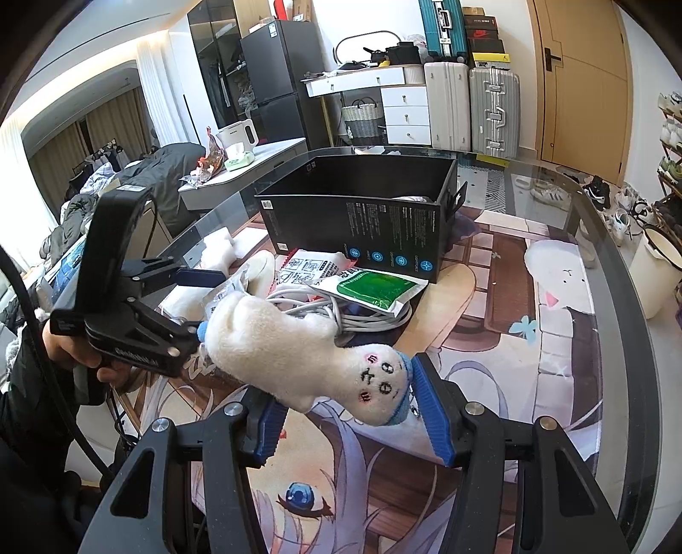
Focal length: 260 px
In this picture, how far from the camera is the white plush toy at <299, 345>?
9 centimeters

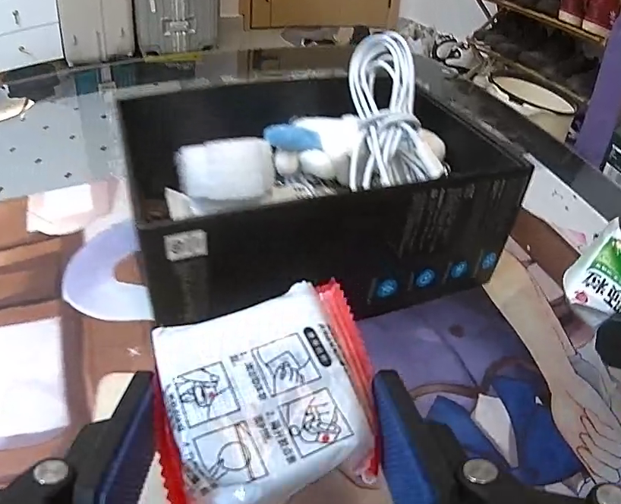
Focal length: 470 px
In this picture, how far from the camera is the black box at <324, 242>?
17 centimeters

